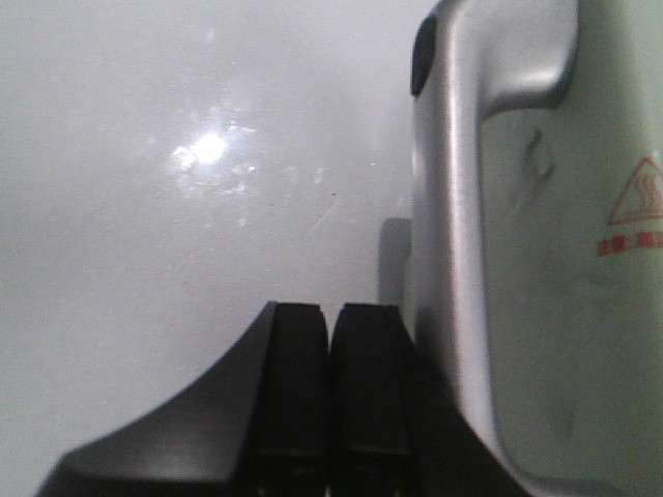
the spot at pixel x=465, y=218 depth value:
11 centimeters.
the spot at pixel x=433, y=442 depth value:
7 centimeters.
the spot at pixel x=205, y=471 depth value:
6 centimeters.
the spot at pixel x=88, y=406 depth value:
29 centimeters.
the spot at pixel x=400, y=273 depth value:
35 centimeters.
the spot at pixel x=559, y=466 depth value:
14 centimeters.
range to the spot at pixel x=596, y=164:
13 centimeters.
